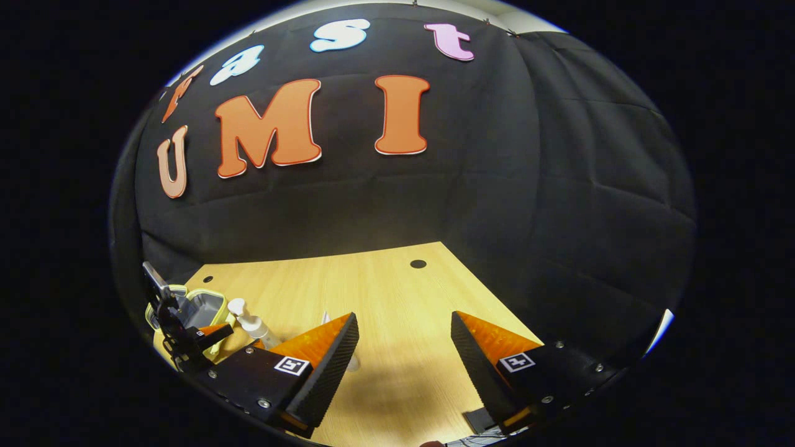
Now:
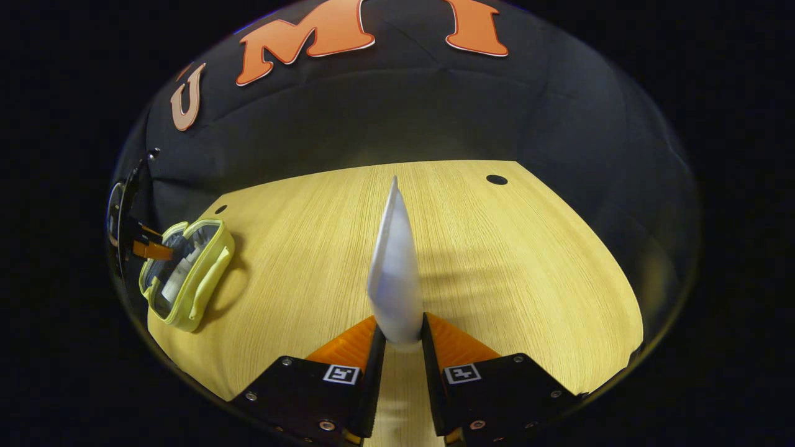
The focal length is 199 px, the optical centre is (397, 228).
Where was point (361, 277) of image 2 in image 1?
hidden
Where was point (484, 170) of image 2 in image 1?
[410, 255]
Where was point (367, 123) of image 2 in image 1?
[321, 225]
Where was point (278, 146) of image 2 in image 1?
[255, 237]
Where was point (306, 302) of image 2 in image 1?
hidden
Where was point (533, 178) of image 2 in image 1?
[452, 256]
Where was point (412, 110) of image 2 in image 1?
[352, 215]
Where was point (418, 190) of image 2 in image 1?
[359, 280]
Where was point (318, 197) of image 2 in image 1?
[288, 283]
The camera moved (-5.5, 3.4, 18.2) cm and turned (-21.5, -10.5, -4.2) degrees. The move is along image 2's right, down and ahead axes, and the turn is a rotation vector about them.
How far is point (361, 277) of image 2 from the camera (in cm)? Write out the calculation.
Match in image 1: hidden, so can't triangulate
Estimated depth ≈ 25.3 cm
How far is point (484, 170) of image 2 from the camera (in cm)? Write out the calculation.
Match in image 1: (410, 255)
Lens distortion: too large to triangulate
Estimated depth ≈ 46.0 cm
